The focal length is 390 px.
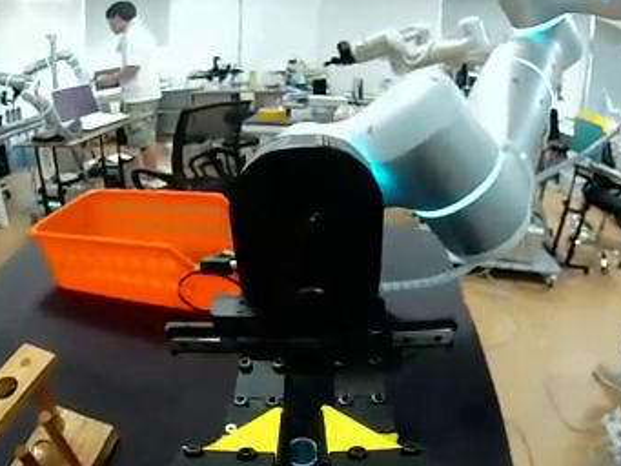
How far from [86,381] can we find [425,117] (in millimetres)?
374

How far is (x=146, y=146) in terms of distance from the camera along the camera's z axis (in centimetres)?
281.7

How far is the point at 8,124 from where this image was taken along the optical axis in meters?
2.533

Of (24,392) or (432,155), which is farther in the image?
(432,155)

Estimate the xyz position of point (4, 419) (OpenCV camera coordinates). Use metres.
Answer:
(-0.190, 0.111, 0.163)

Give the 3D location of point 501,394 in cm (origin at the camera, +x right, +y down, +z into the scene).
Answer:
(71.7, 58.2, 122.1)

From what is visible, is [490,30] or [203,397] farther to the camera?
[490,30]

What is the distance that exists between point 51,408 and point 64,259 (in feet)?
0.742

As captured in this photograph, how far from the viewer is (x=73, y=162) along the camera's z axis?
2.544 metres

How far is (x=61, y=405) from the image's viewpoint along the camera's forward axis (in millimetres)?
270

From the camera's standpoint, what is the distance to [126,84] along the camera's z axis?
252.4 centimetres

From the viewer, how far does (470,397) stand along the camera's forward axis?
1.023 ft

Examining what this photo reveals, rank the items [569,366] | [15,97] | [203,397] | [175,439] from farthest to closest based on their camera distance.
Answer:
1. [15,97]
2. [569,366]
3. [203,397]
4. [175,439]

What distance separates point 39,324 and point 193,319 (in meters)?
0.195

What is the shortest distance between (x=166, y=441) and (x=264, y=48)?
510.4 centimetres

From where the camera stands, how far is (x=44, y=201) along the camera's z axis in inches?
71.83

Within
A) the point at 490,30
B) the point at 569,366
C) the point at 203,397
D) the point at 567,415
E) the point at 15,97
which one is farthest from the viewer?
the point at 490,30

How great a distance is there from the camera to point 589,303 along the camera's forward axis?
5.868 feet

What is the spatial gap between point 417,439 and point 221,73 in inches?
177.76

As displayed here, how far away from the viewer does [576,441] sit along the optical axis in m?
0.984

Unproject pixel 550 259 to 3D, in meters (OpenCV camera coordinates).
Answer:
(1.439, 0.129, 1.995)

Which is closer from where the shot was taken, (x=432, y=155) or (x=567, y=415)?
(x=432, y=155)

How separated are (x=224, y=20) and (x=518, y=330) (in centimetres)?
489.9
